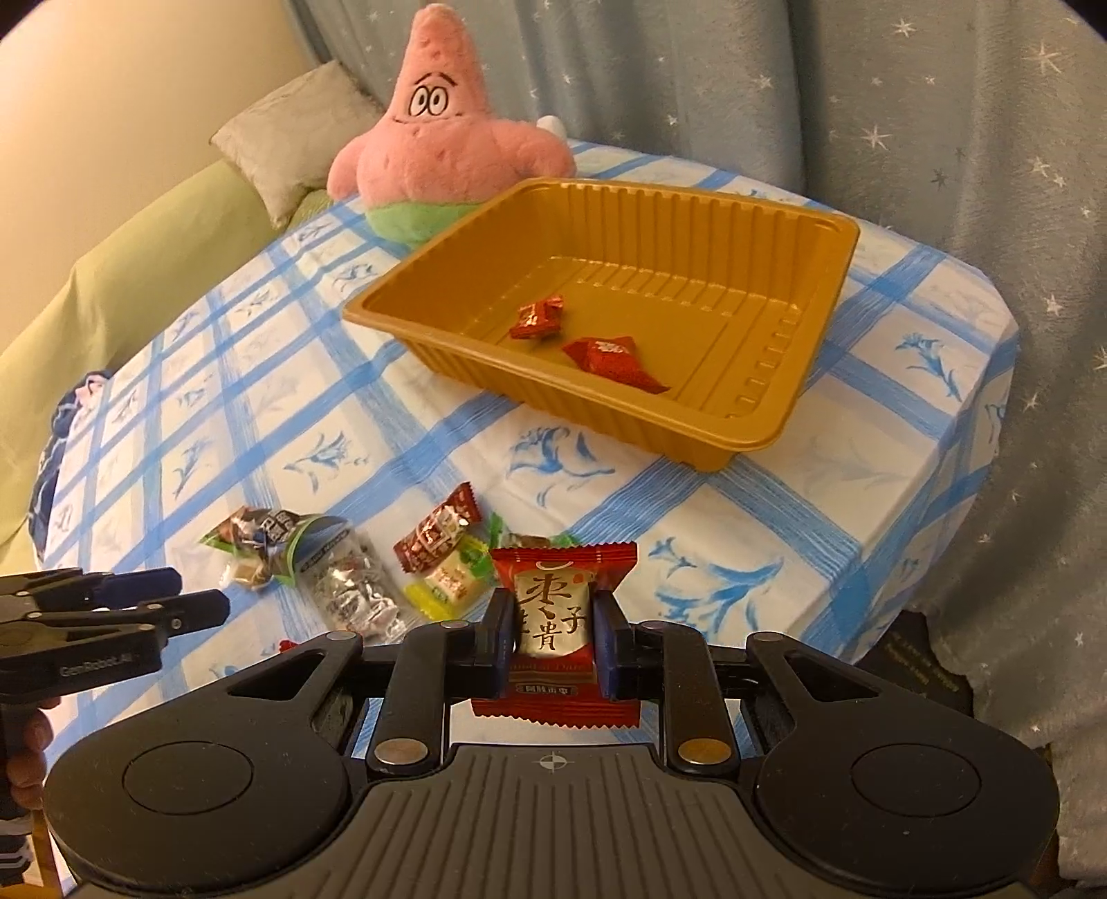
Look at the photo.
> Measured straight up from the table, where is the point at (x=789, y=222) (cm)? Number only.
5.7
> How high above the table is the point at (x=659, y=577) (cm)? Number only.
0.0
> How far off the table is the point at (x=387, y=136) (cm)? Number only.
13.3
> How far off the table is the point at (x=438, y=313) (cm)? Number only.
2.4
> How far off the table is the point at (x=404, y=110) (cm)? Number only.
15.0
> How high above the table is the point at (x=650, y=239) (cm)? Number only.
2.5
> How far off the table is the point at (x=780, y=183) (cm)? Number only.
0.0
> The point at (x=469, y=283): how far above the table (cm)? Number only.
2.7
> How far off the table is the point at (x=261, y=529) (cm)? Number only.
2.8
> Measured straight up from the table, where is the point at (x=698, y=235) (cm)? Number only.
3.4
